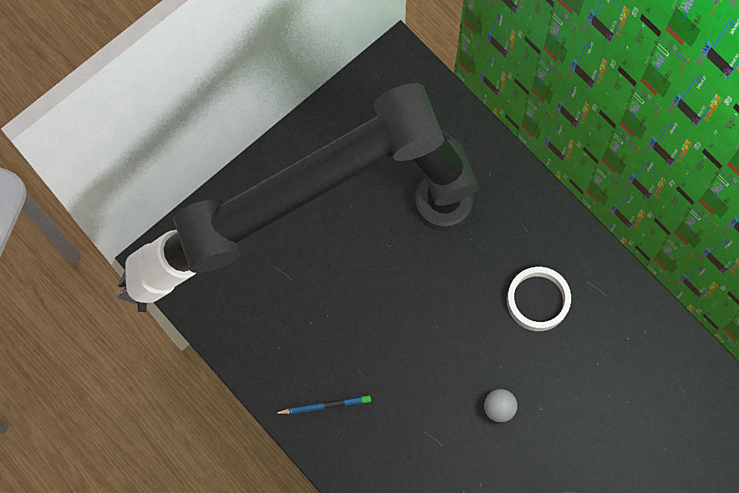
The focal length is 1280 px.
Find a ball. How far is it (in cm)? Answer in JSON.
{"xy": [500, 405], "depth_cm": 183.8}
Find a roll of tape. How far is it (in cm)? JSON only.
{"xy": [547, 275], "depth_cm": 192.0}
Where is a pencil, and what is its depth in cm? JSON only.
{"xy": [326, 405], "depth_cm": 187.9}
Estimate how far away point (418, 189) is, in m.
1.94
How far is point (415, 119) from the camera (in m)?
1.54
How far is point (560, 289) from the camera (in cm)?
192.5
